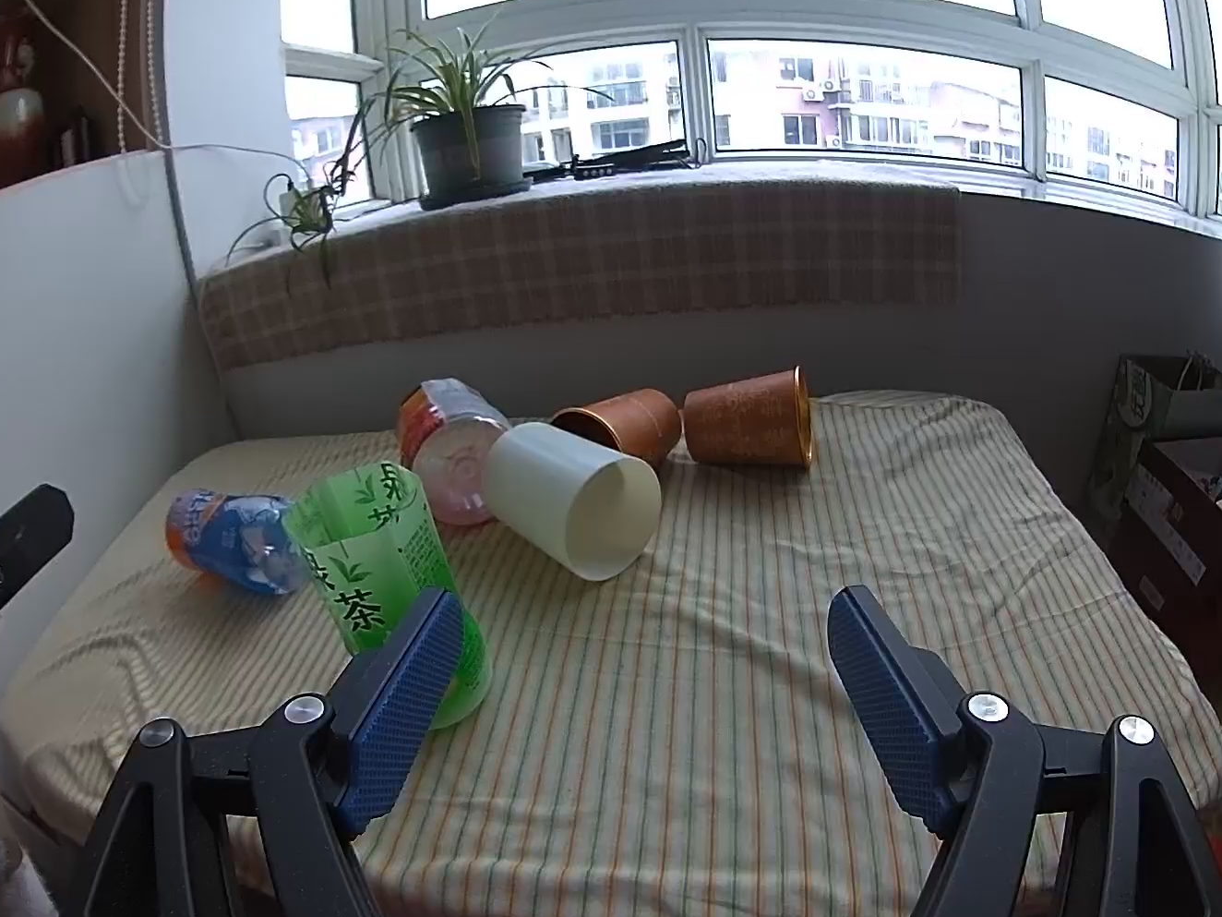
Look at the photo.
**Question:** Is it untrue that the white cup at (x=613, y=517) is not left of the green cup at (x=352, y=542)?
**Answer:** no

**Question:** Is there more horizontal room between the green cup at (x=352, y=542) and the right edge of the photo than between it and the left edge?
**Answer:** yes

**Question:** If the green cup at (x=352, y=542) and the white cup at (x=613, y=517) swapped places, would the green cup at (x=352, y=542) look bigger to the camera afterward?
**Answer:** no

